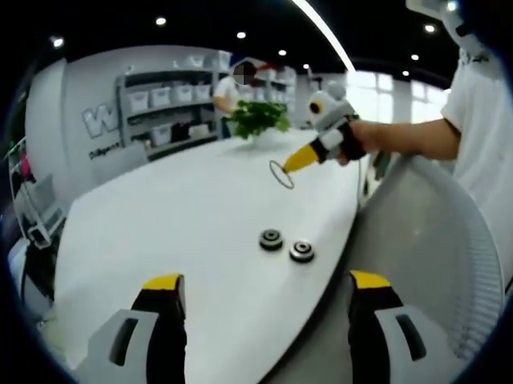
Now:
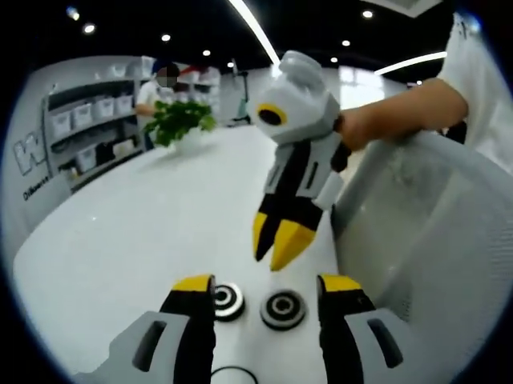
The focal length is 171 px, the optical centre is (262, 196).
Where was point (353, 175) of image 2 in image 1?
[378, 186]
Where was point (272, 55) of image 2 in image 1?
[347, 62]
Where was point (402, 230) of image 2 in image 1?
[390, 224]
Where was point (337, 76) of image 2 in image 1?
[409, 90]
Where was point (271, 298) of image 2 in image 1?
[296, 242]
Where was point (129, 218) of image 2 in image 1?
[212, 187]
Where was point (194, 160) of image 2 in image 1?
[267, 154]
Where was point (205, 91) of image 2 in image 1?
[281, 89]
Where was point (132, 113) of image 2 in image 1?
[210, 101]
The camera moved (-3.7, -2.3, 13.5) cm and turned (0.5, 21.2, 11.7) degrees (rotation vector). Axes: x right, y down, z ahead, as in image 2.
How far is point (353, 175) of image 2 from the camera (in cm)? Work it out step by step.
Same point in image 1: (378, 186)
Lens distortion: too large to triangulate
Depth by eye ≈ 26.8 cm
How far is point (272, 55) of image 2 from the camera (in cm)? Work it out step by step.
Same point in image 1: (347, 62)
Lens distortion: too large to triangulate
Depth by eye ≈ 335.8 cm
